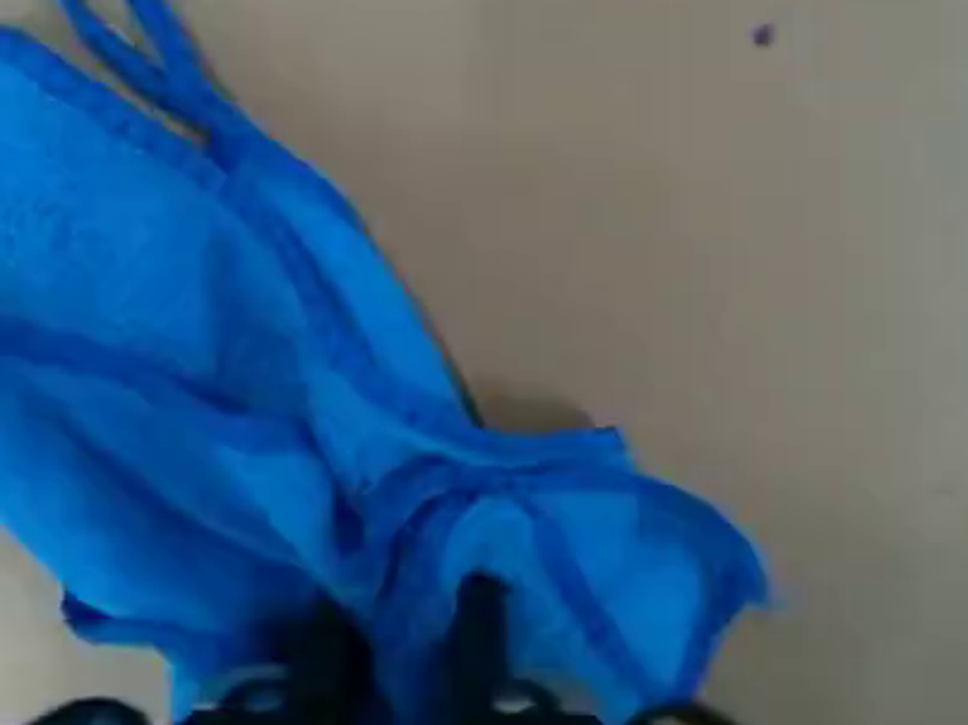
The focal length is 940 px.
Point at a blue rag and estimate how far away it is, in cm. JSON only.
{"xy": [138, 322], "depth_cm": 13.4}
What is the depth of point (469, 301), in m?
0.148
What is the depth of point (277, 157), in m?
0.135
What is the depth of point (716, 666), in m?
0.169
